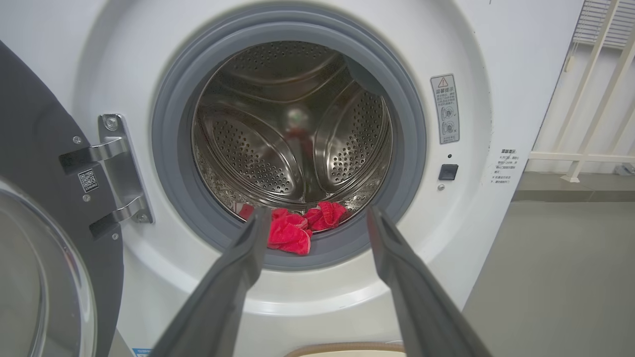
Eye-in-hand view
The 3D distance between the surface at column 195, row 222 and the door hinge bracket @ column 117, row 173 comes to 10.4 centimetres.
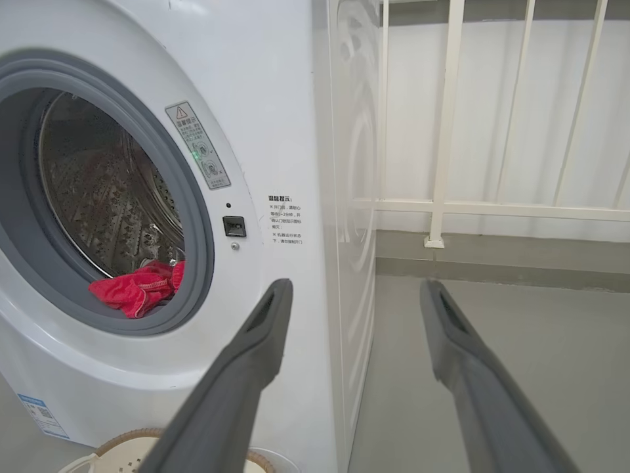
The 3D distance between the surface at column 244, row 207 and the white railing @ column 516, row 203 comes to 104.6 centimetres.
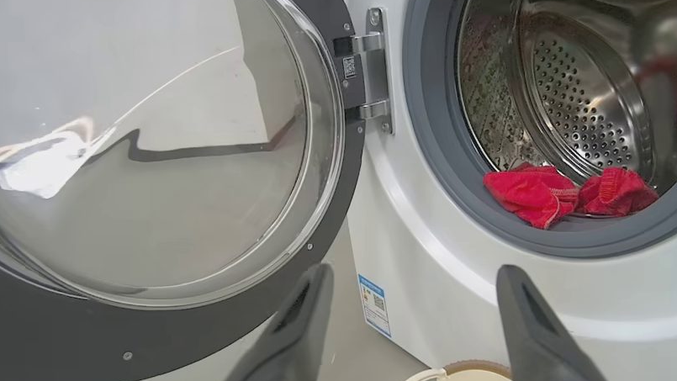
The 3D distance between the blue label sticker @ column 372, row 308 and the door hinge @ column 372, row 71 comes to 39.4 centimetres.
